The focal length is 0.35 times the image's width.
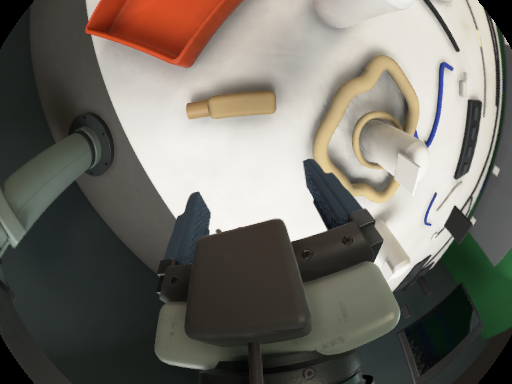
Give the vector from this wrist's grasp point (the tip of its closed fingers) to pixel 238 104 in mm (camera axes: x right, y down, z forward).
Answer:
(-20, -108, 46)

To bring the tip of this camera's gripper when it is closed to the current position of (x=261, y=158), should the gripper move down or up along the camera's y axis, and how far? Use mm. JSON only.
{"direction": "up", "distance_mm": 51}

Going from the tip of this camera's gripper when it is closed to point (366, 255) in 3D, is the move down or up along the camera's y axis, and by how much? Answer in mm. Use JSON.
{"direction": "down", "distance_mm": 27}

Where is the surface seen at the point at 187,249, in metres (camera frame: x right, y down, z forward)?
(-0.043, 0.036, 0.101)

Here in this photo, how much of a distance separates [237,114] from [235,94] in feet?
0.09

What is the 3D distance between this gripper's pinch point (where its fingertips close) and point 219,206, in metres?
0.19

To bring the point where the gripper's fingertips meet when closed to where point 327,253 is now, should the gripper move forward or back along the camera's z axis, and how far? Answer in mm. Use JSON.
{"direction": "back", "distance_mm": 96}

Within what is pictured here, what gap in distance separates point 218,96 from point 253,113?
5.1 cm

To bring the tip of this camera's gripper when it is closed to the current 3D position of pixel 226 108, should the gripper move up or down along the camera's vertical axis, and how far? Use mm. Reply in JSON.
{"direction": "up", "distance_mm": 103}

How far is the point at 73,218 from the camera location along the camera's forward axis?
0.88 meters

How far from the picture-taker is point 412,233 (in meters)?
0.49

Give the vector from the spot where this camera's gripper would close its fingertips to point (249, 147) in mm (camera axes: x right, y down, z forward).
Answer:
(-8, -66, 112)

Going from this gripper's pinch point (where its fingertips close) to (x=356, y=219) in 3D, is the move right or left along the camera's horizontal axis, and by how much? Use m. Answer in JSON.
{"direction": "right", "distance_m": 0.053}

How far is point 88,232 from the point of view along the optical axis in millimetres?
1003

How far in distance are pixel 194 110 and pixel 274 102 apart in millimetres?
105

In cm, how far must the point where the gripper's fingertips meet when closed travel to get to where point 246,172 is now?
14.0

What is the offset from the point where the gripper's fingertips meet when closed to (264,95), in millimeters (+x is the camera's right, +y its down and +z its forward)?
(13, -119, 43)

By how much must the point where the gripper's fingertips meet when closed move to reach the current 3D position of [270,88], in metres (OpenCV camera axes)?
(0.023, -0.144, 0.063)

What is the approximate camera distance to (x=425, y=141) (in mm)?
277

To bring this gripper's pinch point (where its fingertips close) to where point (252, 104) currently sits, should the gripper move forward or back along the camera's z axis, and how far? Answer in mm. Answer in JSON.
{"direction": "forward", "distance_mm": 48}
